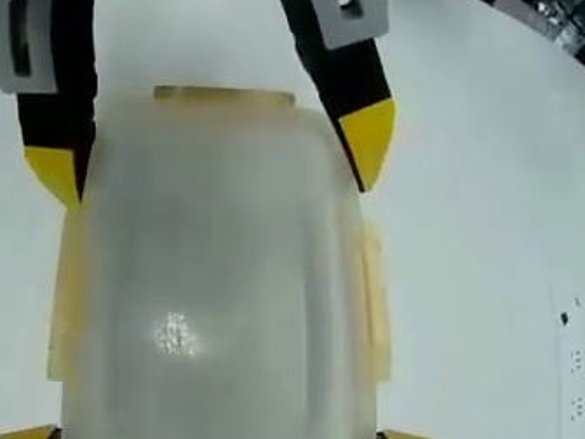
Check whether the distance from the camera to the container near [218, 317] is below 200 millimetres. Yes.
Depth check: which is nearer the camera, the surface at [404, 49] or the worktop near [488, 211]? The worktop near [488, 211].
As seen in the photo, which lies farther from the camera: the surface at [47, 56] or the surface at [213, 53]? The surface at [213, 53].
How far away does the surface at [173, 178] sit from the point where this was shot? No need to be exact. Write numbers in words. One hundred sixty-four millimetres.
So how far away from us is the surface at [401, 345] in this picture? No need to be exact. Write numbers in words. Two hundred four millimetres.
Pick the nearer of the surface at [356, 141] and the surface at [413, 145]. The surface at [356, 141].
